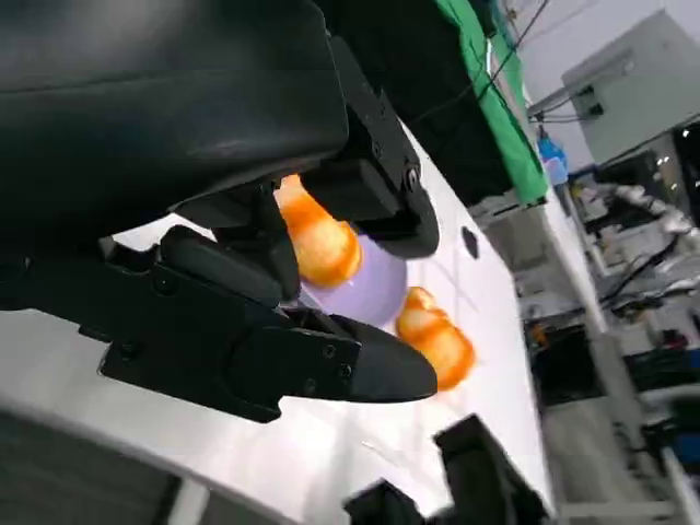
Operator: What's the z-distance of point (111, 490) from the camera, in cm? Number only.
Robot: 70.2
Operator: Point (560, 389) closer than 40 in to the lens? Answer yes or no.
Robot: no
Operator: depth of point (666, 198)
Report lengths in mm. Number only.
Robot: 2104
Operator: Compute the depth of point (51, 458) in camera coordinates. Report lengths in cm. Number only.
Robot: 65.6
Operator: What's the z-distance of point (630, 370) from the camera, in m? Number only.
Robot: 4.159
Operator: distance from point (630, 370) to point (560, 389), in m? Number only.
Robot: 2.567
